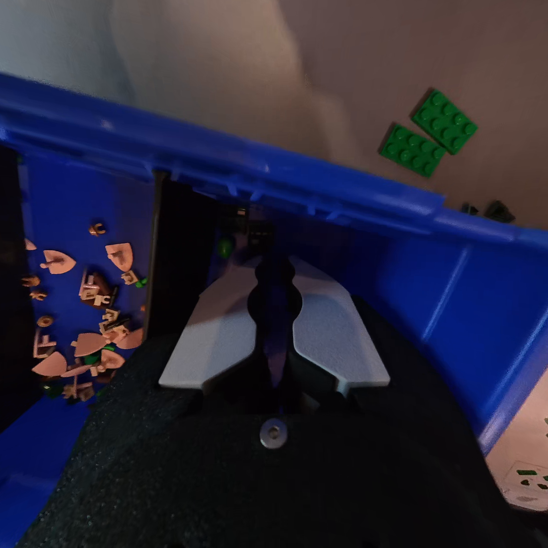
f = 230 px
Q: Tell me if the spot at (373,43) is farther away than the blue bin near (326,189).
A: Yes.
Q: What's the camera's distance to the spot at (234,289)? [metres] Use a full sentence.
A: The distance between the lens and the spot at (234,289) is 0.099 m.
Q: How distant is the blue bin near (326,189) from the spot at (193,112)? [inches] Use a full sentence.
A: The blue bin near (326,189) lies at a distance from the spot at (193,112) of about 4.7 in.
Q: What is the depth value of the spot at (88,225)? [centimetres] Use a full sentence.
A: Relative to the camera, the spot at (88,225) sits at a depth of 14.4 cm.
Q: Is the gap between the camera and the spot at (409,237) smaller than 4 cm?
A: No.
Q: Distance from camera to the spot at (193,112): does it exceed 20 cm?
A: No.
